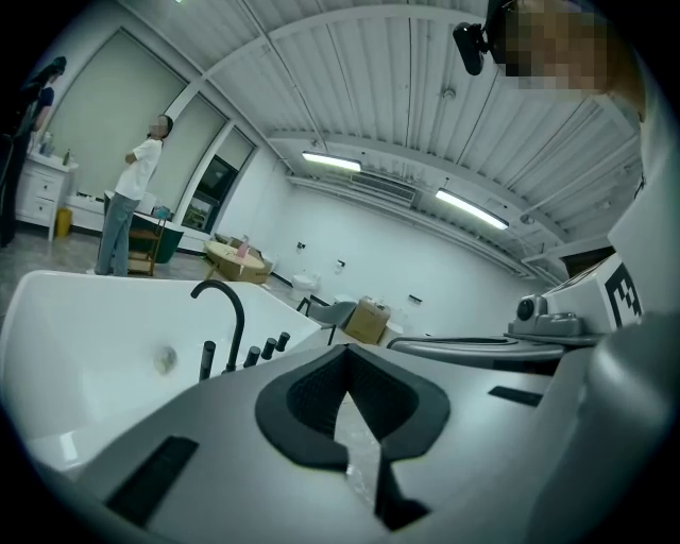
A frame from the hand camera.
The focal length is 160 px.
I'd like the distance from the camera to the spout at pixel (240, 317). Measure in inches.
15.8 inches
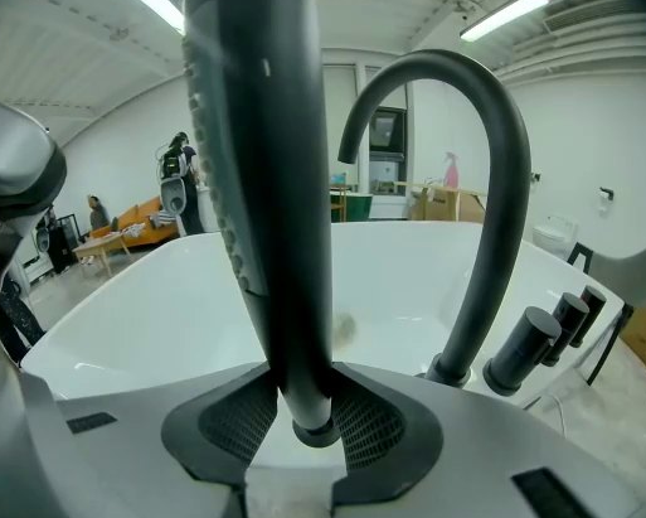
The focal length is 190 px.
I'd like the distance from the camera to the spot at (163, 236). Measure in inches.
92.0 inches
